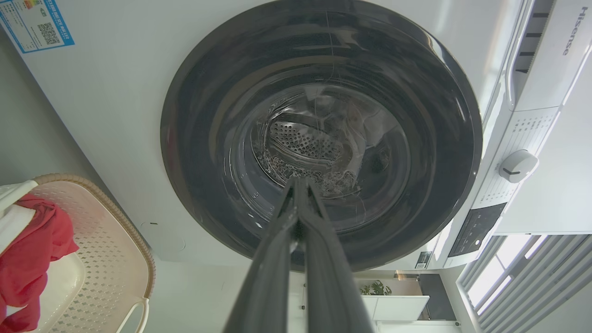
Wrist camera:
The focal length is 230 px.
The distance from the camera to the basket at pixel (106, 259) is 41 cm.
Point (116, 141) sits 38 cm from the camera.
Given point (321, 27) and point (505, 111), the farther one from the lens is point (505, 111).
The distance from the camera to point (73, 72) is 32 cm.
